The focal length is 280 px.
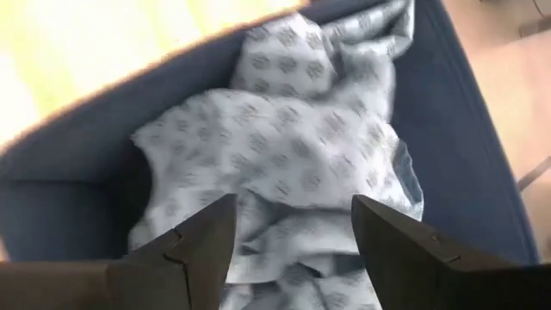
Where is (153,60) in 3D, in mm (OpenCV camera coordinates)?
(-101, -83, 236)

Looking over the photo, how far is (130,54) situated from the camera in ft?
0.75

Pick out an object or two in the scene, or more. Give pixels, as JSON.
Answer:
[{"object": "basket", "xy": [482, 147]}]

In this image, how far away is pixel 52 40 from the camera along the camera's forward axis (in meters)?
0.21

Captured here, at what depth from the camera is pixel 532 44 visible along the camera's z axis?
1634mm

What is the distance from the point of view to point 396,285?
3.01 inches

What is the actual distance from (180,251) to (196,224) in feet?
0.05

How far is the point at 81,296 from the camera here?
0.113 ft

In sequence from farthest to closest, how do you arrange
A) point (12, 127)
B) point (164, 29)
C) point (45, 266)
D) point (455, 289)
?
point (164, 29)
point (12, 127)
point (455, 289)
point (45, 266)

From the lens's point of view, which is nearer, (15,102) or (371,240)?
(371,240)

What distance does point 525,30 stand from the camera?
1.62 metres

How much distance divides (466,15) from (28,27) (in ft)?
6.02

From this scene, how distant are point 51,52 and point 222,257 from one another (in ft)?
0.74

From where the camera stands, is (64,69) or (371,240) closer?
(371,240)

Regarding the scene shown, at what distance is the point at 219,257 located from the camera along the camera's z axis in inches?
3.13

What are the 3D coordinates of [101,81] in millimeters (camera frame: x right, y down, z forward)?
(-137, -62, 221)

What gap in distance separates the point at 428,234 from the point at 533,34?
2306mm

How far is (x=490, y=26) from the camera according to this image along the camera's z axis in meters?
1.51
